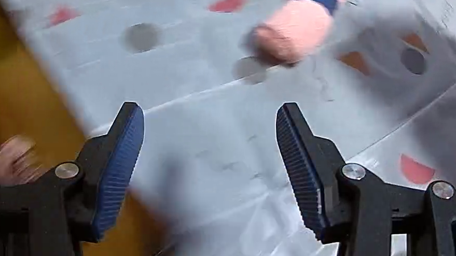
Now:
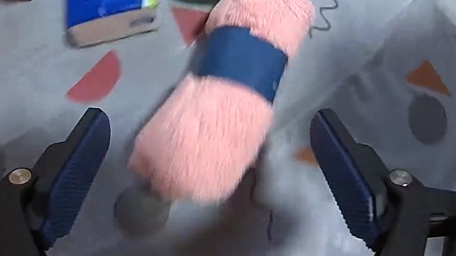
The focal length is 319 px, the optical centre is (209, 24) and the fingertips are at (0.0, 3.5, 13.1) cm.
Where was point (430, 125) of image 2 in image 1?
[416, 64]
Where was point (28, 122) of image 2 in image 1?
[181, 18]
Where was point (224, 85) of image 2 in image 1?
[311, 1]
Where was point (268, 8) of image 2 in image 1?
out of view
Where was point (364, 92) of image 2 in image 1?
[375, 37]
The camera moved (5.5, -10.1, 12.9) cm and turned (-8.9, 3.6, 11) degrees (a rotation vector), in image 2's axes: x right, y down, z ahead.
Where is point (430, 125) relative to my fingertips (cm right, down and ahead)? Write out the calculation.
Same point in image 1: (416, 64)
Lens distortion: too large to triangulate
Depth by eye ≈ 15.0 cm
Right of the camera ≈ 13.2 cm
Down from the camera ≈ 6.0 cm
From the fingertips = (right, down, depth) - fingertips = (13.2, 6.0, 15.0) - (0.0, 3.5, 13.1) = (13.2, 2.5, 1.9) cm
Between the fingers? no
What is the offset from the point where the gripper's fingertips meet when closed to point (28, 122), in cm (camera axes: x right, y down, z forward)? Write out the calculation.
Same point in image 1: (181, 18)
Lens distortion: too large to triangulate
Depth by eye ≈ 15.8 cm
Right of the camera ≈ -10.5 cm
Down from the camera ≈ 5.7 cm
From the fingertips = (right, down, depth) - fingertips = (-10.5, 5.7, 15.8) - (0.0, 3.5, 13.1) = (-10.5, 2.2, 2.7) cm
Between the fingers? no
